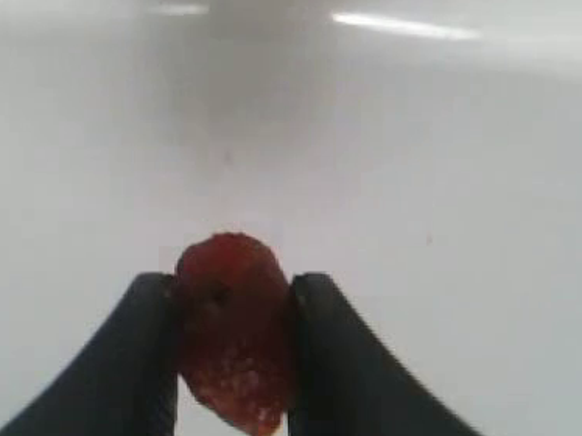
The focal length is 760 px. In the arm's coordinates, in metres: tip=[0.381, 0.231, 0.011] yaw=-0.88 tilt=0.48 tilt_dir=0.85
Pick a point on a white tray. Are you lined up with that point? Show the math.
White tray: pixel (480, 139)
Where the gripper would land: (227, 319)
Error right in the picture ≈ 0.048 m
Error up in the picture ≈ 0.033 m
Picture right, in the arm's axes = (cos(yaw), sin(yaw)) = (cos(-0.88), sin(-0.88)) = (0.637, -0.771)
Picture up, in the arm's axes = (-sin(yaw), cos(yaw)) = (0.771, 0.637)
Move = error right · picture right + error up · picture up = 0.048 · (0.637, -0.771) + 0.033 · (0.771, 0.637) = (0.056, -0.016) m
New position = tip + move = (0.381, 0.231) + (0.056, -0.016) = (0.437, 0.215) m
Distance to move = √(0.056² + (-0.016)²) = 0.058 m
Lined up (within 0.02 m)? 0.058 ≥ 0.02, so no
